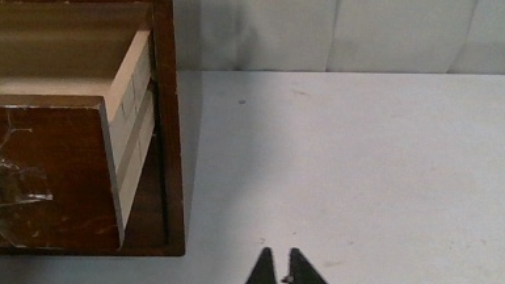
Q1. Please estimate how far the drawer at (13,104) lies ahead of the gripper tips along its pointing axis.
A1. About 4.2 in.

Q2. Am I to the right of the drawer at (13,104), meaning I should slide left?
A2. Yep.

